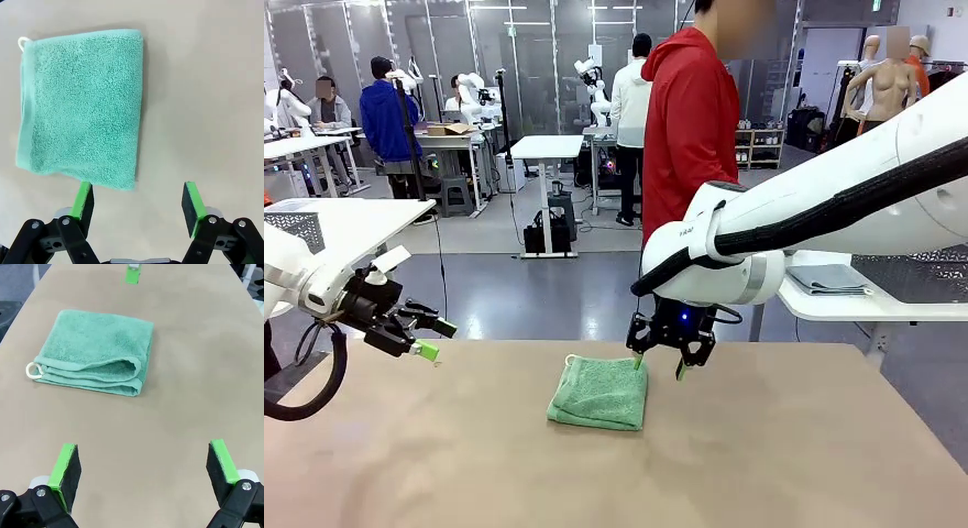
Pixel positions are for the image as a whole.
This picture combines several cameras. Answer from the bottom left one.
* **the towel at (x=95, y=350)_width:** 18.2 cm
